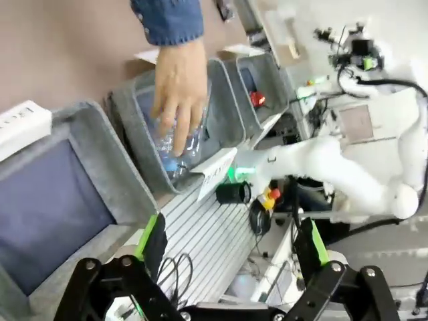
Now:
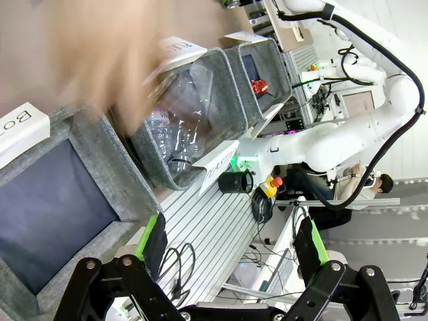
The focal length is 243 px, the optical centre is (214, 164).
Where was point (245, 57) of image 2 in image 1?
[243, 70]
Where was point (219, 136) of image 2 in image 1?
[217, 145]
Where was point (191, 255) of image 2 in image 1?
[188, 266]
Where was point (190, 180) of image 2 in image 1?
[189, 185]
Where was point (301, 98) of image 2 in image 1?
[298, 114]
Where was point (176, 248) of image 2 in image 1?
[173, 258]
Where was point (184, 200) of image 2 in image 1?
[182, 209]
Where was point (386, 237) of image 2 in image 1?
[385, 249]
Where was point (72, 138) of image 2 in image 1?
[72, 139]
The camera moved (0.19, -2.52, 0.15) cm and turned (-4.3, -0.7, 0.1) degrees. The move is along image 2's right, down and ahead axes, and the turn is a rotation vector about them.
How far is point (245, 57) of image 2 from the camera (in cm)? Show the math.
Match in image 1: (243, 70)
Lens distortion: too large to triangulate
Depth ≈ 78.9 cm
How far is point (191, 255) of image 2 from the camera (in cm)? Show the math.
Match in image 1: (188, 266)
Lens distortion: too large to triangulate
Depth ≈ 74.0 cm
